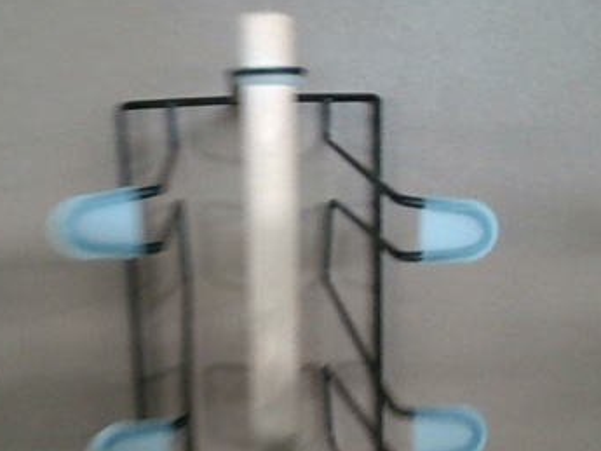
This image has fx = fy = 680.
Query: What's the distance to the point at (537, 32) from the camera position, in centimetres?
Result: 35.2 centimetres
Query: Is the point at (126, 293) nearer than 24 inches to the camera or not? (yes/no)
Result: Yes
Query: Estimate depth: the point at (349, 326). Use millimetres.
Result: 362 millimetres
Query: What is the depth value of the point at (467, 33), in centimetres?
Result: 34.9 centimetres
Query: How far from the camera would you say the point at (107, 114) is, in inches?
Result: 13.3 inches
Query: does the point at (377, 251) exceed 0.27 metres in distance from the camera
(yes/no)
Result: Yes
